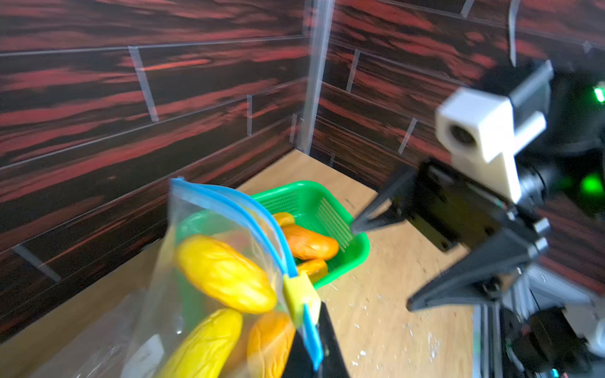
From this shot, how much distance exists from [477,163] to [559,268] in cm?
79.1

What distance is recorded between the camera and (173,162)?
17.71 inches

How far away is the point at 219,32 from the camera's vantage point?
408 millimetres

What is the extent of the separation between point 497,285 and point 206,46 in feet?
1.718

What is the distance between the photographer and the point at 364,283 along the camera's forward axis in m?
0.512

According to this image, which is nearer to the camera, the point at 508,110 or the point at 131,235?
the point at 508,110

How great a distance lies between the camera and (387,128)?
2.226 feet

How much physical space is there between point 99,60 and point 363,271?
604 mm

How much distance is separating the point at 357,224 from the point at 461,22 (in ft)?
1.814

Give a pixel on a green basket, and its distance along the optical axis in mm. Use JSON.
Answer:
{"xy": [356, 252], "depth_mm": 484}

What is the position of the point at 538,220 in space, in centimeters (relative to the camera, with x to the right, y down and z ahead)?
(16.0, 1.8, 14.8)

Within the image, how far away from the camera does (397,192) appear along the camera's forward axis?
0.203m

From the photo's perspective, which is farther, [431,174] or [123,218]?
[123,218]

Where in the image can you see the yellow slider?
(299, 294)

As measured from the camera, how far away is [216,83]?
0.452 m

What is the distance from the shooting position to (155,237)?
501 mm

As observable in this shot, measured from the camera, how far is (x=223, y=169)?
58.8cm

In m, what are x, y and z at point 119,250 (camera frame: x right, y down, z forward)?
(-0.396, 0.115, 0.438)

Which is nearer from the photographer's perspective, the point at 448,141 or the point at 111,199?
the point at 448,141
